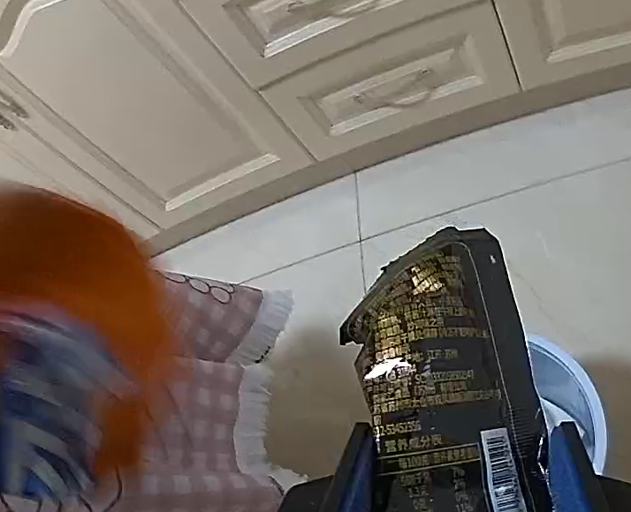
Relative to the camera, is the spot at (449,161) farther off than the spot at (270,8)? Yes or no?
Yes
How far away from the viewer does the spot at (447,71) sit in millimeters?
848
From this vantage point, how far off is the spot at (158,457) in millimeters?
349
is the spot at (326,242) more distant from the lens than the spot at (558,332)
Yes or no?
Yes
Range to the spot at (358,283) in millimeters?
977
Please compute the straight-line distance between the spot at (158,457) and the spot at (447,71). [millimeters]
738
